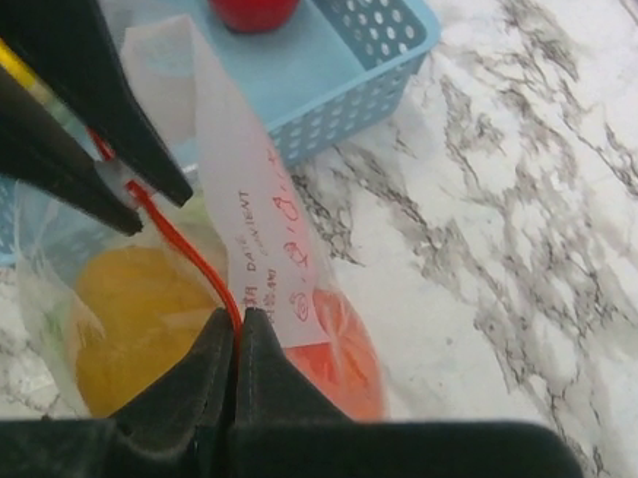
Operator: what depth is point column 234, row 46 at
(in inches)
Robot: ~17.3 inches.
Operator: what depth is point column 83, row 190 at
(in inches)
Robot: ~4.7 inches.
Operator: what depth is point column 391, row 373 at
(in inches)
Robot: ~14.3 inches.
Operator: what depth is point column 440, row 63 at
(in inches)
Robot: ~17.6 inches.
